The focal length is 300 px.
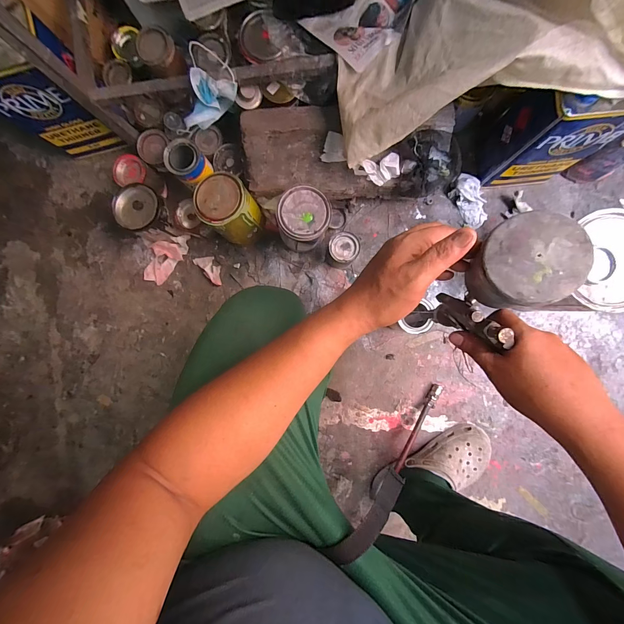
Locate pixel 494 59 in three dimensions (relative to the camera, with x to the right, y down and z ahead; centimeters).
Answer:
(24.4, -33.7, 39.5)

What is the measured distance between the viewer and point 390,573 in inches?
12.26

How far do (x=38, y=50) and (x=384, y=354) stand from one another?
769 millimetres

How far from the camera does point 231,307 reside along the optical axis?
1.219 ft

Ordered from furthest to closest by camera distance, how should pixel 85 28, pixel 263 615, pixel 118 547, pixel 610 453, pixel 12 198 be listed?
pixel 12 198
pixel 85 28
pixel 263 615
pixel 610 453
pixel 118 547

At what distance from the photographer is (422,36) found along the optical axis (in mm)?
452

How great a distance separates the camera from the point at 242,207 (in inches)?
22.16

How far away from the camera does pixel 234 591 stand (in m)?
0.273

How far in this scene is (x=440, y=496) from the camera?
0.515 m

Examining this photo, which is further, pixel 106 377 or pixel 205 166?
pixel 106 377

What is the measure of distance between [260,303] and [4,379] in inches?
33.57

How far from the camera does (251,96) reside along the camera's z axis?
55.1 centimetres

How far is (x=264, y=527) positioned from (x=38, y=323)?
0.765 m

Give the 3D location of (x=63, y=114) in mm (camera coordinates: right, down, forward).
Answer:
(-469, -373, 559)

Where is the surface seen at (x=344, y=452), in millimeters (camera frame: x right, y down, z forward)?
(76, 329, 695)

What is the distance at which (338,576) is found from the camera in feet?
0.985

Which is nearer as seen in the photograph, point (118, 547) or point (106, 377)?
point (118, 547)

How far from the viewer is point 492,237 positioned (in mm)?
258

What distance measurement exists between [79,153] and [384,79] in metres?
0.673

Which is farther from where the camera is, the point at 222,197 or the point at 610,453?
the point at 222,197

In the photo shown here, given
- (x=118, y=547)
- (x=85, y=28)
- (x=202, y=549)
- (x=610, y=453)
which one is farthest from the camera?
(x=85, y=28)

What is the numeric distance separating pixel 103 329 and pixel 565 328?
1088 mm

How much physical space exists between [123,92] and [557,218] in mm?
654
